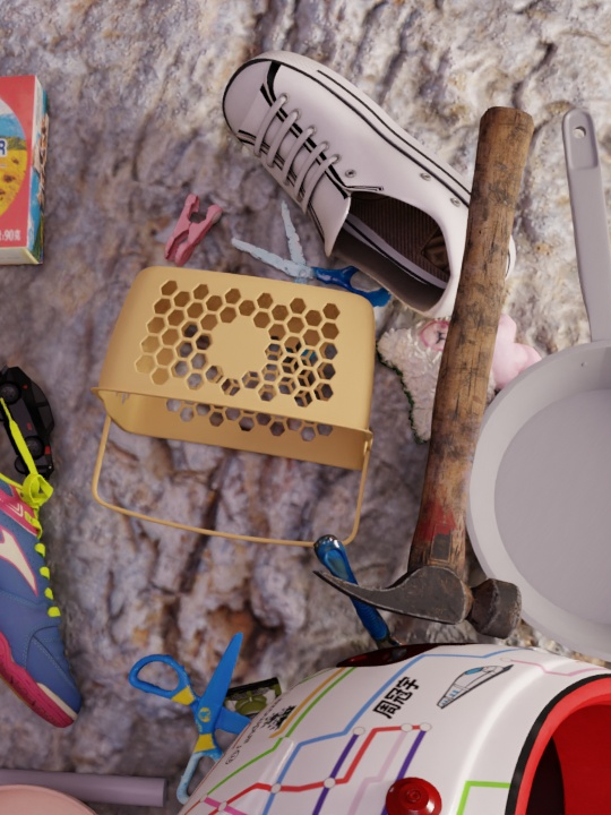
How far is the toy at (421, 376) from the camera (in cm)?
74.4
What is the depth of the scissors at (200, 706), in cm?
71.0
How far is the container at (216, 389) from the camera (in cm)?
70.3
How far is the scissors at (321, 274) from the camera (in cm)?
78.1
